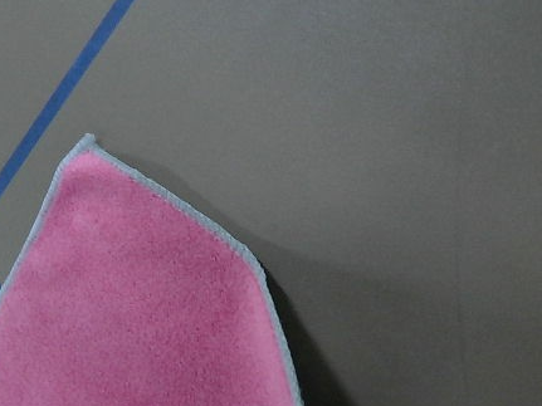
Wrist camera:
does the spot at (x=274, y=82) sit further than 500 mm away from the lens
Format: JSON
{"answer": false}
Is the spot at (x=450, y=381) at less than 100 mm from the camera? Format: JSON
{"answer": false}
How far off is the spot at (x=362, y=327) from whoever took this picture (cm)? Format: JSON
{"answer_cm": 23.6}
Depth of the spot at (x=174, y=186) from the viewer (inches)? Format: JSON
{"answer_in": 11.1}
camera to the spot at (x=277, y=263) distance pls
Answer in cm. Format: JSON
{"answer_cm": 25.5}
